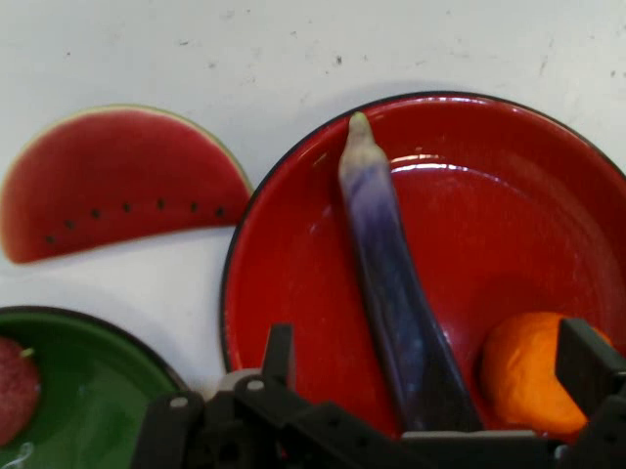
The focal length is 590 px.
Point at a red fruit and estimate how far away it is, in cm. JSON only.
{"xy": [15, 386], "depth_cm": 30.5}
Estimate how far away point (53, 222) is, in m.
0.348
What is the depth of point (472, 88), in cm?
38.5
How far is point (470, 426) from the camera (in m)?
0.300
